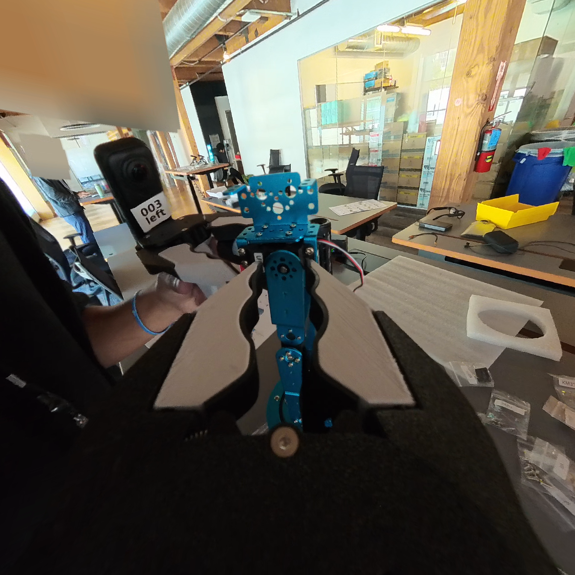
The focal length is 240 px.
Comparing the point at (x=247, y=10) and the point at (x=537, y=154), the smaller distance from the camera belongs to the point at (x=537, y=154).
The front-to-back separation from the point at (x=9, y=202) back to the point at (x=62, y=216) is 287 centimetres.
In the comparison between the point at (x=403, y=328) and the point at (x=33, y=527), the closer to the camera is the point at (x=33, y=527).
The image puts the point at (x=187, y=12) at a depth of 322 centimetres.
